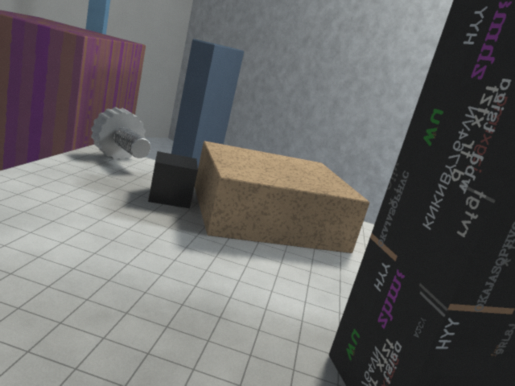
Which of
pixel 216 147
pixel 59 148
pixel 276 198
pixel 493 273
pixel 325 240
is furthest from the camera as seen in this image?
pixel 59 148

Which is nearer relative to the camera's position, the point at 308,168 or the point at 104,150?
the point at 308,168

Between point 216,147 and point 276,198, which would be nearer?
point 276,198

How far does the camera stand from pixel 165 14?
147.06 inches

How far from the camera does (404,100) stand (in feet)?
8.408

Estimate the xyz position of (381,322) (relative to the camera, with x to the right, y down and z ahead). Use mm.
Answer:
(51, 53, 178)

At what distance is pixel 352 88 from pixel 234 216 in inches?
104.65

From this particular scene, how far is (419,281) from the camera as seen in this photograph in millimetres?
161

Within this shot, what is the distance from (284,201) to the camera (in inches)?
12.42

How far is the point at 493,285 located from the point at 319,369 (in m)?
0.092

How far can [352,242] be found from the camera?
342 mm

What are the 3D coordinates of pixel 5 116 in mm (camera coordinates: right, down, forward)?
(-1025, -312, 1768)

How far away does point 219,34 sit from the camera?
11.978ft

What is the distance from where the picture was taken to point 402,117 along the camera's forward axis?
2576mm

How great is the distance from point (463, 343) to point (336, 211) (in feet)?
0.588

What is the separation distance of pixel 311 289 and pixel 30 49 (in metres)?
1.776

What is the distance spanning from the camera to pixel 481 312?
0.151m

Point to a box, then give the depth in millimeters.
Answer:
(277, 199), 314 millimeters
